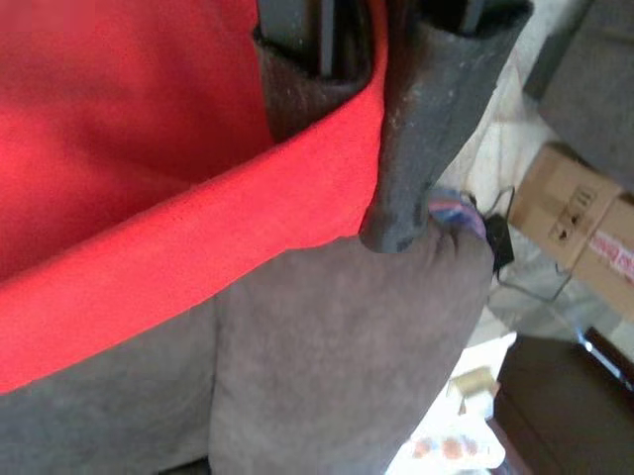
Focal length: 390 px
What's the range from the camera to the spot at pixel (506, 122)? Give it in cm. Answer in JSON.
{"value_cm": 93.9}
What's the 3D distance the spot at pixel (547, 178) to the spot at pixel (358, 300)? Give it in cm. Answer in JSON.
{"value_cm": 89.0}
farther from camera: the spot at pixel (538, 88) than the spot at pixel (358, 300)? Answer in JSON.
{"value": true}
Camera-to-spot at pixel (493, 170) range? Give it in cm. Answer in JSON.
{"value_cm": 102.5}
